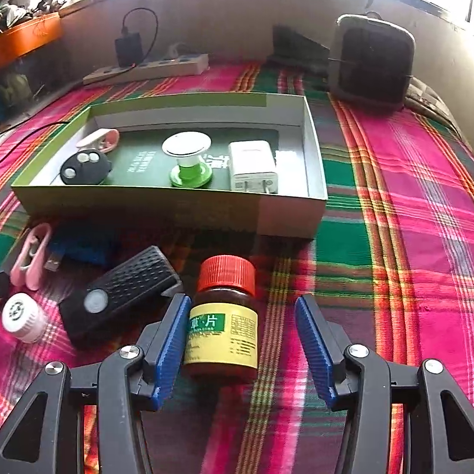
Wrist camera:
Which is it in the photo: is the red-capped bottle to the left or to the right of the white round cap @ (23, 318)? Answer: Right
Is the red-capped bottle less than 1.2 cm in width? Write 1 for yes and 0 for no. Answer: 0
